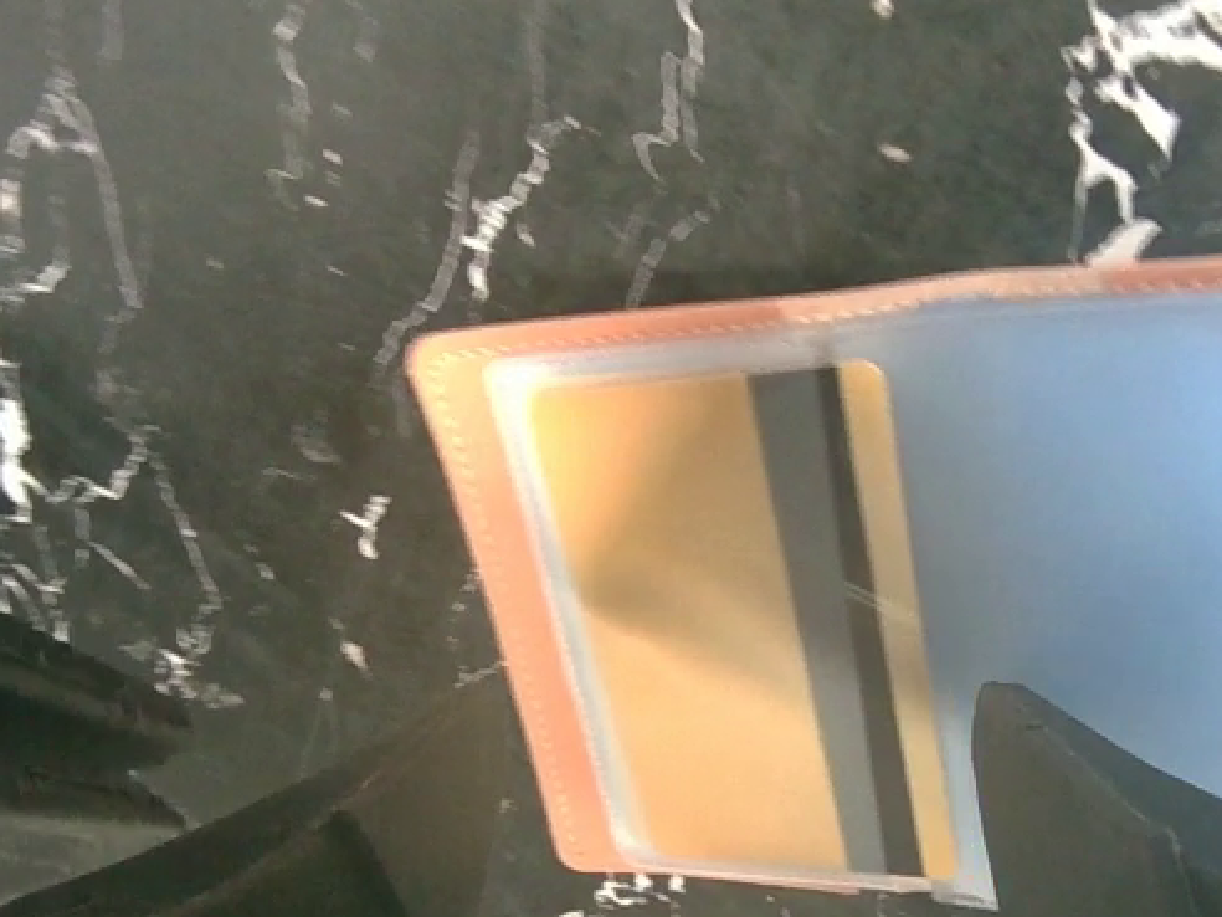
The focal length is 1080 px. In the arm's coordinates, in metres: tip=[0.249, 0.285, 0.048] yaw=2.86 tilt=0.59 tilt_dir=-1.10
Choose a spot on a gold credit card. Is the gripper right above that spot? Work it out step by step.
Gold credit card: at (724, 483)
Spot straight below the gripper: (793, 636)
Offset right in the image ~ -0.011 m
Offset up in the image ~ 0.024 m
Image right, in the arm's axes = (cos(yaw), sin(yaw)) = (cos(2.86), sin(2.86)) = (-0.961, 0.278)
Image up, in the arm's axes = (-sin(yaw), cos(yaw)) = (-0.278, -0.961)
Move = offset right * image right + offset up * image up = -0.011 * (-0.961, 0.278) + 0.024 * (-0.278, -0.961) = (0.004, -0.026) m
New position = tip + move = (0.249, 0.285) + (0.004, -0.026) = (0.253, 0.259) m
Length of the move = sqrt(0.004**2 + (-0.026)**2) = 0.026 m
Lined up (within 0.02 m)? 0.026 >= 0.02, so no
